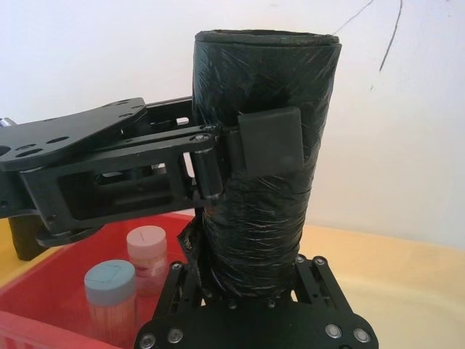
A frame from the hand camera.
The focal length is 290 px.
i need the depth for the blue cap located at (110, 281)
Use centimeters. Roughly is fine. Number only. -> 29
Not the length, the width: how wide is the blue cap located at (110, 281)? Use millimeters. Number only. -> 47
